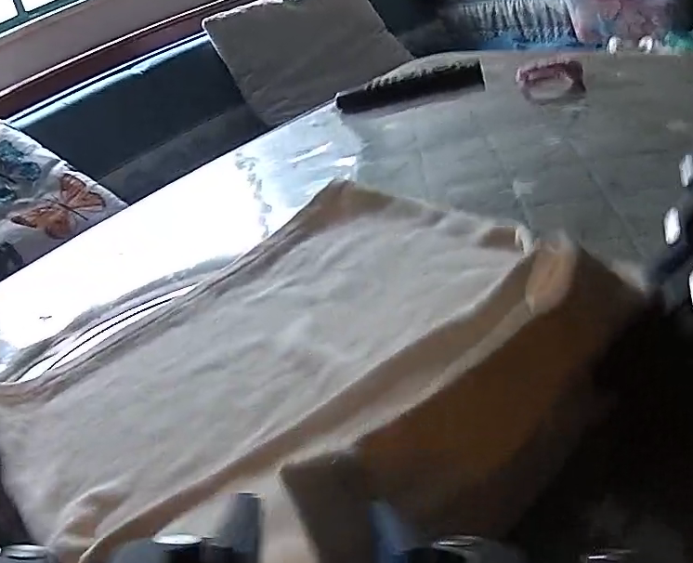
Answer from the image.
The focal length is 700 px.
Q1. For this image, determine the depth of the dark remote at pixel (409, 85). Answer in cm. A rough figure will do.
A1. 72 cm

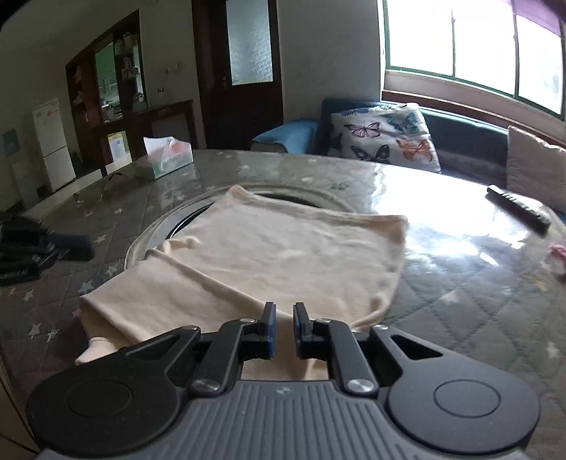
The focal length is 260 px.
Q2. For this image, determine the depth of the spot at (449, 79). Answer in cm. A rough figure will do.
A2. 166 cm

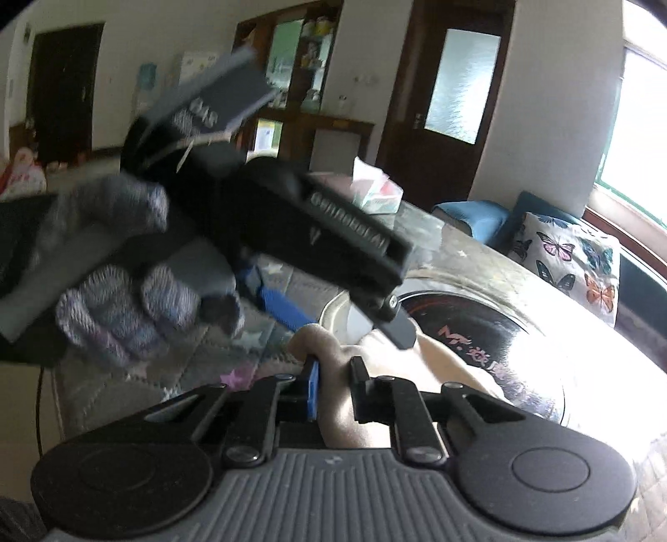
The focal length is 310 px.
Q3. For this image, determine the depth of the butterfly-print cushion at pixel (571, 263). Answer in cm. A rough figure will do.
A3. 115 cm

